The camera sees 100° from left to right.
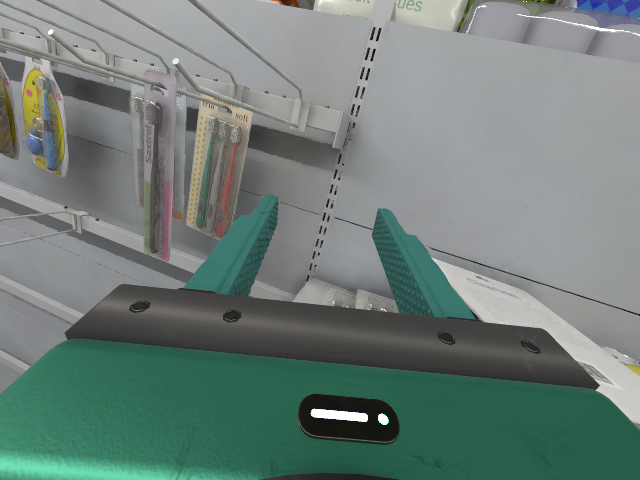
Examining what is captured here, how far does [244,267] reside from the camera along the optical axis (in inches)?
4.60

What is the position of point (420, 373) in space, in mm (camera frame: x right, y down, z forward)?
(23, 31, 62)

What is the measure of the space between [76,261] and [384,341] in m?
0.939

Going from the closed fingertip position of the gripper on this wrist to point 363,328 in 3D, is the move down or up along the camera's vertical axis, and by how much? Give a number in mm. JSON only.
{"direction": "down", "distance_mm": 42}

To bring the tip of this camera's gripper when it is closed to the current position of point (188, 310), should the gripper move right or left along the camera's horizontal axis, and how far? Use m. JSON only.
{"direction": "left", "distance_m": 0.040}

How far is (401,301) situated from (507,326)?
5.4cm

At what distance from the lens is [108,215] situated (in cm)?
64.7

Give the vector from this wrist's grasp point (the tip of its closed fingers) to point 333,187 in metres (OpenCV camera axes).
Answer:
(0.019, -0.076, 0.276)

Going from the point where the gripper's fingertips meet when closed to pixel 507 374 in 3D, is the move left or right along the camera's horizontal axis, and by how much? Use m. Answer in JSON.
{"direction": "right", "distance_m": 0.041}

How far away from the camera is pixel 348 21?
408 millimetres

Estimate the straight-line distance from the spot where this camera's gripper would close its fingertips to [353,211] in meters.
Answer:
0.284

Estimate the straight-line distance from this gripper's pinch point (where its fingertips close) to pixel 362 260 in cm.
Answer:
31.1

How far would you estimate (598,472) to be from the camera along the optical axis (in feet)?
0.156

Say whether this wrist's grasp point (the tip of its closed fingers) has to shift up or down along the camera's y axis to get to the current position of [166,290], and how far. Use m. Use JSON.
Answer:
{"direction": "down", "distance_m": 0.033}

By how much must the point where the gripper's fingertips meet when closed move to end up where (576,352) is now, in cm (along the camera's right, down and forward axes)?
(26.3, 13.6, 7.3)

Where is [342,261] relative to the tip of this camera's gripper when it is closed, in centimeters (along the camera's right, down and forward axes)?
(3.8, 6.0, 30.7)

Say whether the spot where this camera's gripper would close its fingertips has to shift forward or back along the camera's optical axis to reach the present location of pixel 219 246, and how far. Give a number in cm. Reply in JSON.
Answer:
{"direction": "back", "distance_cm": 8.4}

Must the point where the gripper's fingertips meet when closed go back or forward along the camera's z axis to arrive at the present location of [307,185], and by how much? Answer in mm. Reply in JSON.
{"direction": "forward", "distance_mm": 286}

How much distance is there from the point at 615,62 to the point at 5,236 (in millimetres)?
1380

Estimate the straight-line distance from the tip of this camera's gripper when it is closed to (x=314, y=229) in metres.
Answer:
0.306
